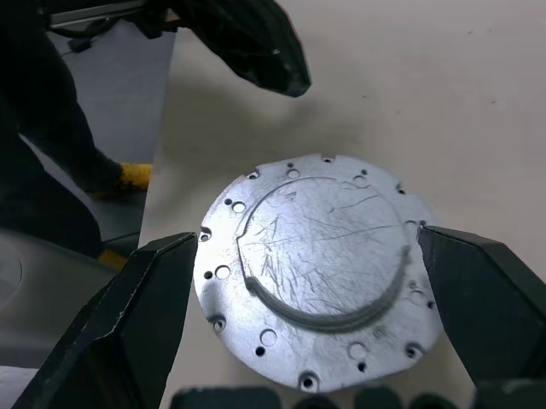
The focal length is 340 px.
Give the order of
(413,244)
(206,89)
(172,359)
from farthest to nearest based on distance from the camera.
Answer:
(206,89)
(413,244)
(172,359)

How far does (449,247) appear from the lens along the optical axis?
3.46 inches

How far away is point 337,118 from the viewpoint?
0.20 m

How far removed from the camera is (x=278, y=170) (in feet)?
0.43

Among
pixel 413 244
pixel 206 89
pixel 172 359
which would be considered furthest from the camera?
pixel 206 89

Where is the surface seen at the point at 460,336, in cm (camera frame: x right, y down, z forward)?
(4.6, 3.2, 8.1)

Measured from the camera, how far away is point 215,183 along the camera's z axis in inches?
7.12

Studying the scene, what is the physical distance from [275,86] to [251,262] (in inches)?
2.89

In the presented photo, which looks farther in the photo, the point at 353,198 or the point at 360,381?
the point at 353,198

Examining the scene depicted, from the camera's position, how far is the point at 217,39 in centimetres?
13.3

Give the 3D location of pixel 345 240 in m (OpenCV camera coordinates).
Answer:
(0.025, 0.012, 0.110)

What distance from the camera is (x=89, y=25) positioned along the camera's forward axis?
13.3 centimetres

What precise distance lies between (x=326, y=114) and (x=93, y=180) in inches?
33.80

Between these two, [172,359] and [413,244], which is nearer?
[172,359]

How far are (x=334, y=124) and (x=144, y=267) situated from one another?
6.11 inches

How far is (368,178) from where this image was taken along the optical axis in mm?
123

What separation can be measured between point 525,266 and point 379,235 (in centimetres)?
4.3

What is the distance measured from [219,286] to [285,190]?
4.1 cm

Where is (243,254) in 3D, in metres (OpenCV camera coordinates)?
(-0.009, 0.016, 0.111)

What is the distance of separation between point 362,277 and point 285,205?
36 mm

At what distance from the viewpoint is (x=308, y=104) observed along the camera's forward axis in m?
0.21

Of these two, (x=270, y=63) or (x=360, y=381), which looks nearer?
(x=360, y=381)

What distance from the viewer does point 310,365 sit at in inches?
3.71
